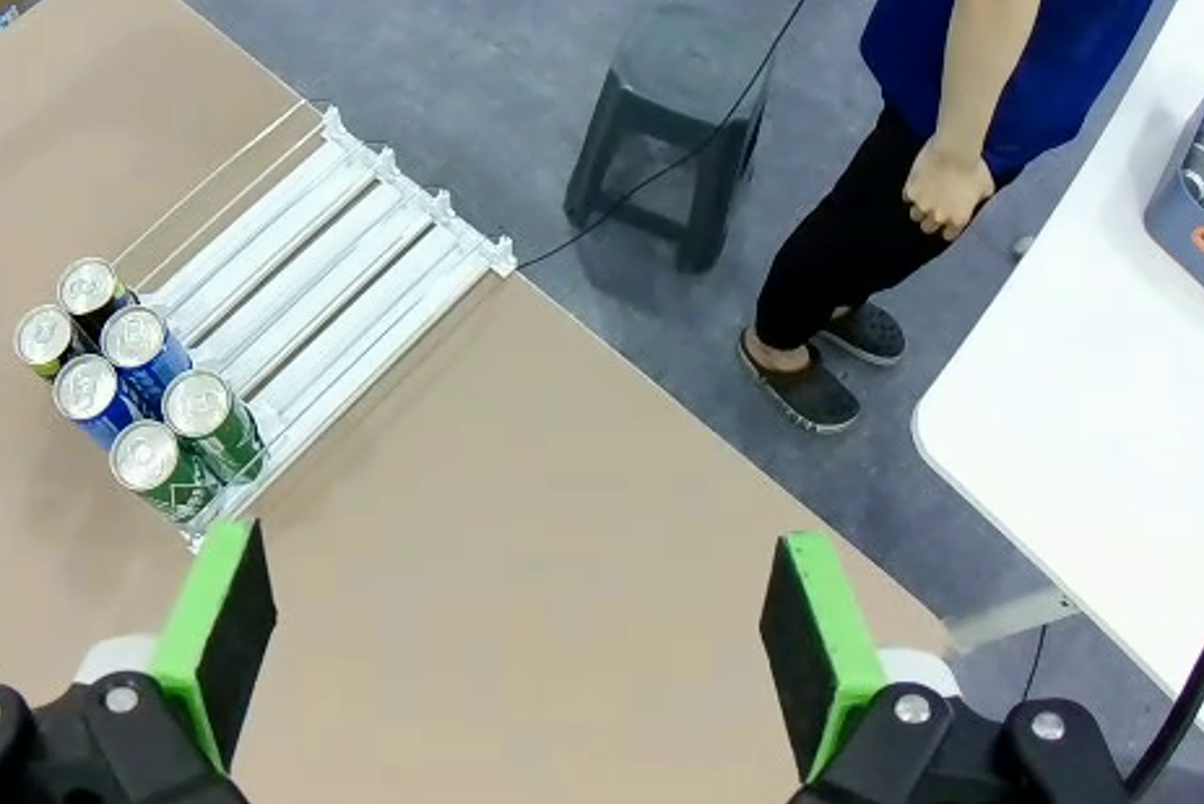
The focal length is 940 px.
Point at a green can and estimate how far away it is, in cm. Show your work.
Location: (211, 422)
Edges: (191, 449), (244, 402)
Size in pixels = sqrt((244 - 191)^2 + (449 - 402)^2) = 71 px
Physical size ≈ 5.2 cm
Distance = focal length * physical size / size in pixels = 940 * 5.2 / 71 = 68.8 cm
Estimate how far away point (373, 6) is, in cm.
218.0
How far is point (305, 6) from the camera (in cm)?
217.6
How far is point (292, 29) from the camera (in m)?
2.145
